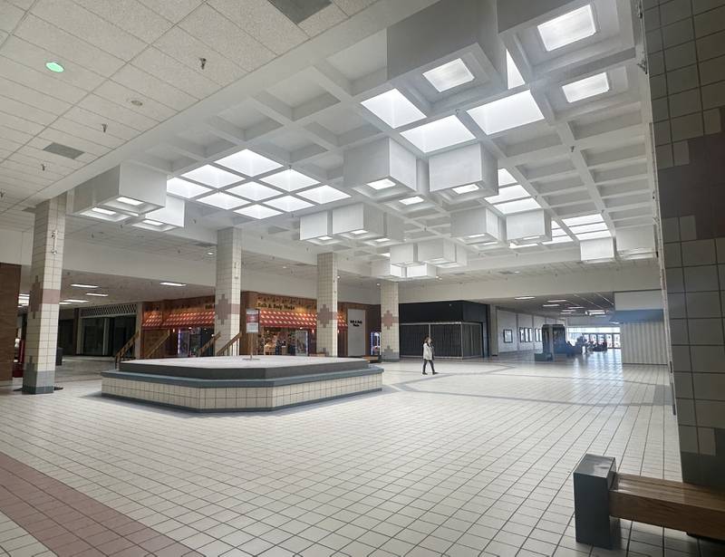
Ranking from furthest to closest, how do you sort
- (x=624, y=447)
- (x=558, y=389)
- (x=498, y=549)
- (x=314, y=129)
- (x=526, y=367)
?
(x=526, y=367)
(x=558, y=389)
(x=314, y=129)
(x=624, y=447)
(x=498, y=549)

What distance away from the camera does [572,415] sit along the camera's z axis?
758 centimetres

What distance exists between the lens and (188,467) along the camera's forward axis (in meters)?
4.61

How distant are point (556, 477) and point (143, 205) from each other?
32.2 feet

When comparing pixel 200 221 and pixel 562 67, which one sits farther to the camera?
pixel 200 221

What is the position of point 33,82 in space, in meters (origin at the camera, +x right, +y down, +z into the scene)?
(-4.27, -2.55, 5.64)

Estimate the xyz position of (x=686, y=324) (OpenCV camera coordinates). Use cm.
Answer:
(219, 31, 294)

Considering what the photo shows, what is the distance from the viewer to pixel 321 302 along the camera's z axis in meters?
18.7

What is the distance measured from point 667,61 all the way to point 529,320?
39.8 meters

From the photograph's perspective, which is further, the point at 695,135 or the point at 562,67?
the point at 562,67

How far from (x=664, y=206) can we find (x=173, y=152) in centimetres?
900

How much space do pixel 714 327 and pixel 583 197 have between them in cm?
1004

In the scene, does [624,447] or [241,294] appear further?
[241,294]

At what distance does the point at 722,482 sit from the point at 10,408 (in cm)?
1071

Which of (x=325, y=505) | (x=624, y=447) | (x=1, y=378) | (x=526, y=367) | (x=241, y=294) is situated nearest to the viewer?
(x=325, y=505)

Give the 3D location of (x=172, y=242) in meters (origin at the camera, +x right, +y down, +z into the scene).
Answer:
(-6.82, -1.30, 15.59)

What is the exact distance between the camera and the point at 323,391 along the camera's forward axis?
914 cm

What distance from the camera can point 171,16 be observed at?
178 inches

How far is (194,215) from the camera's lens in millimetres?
13688

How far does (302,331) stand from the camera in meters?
25.2

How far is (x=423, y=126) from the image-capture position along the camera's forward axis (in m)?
8.20

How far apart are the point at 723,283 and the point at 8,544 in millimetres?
5050

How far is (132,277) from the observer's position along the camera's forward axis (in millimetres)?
17328
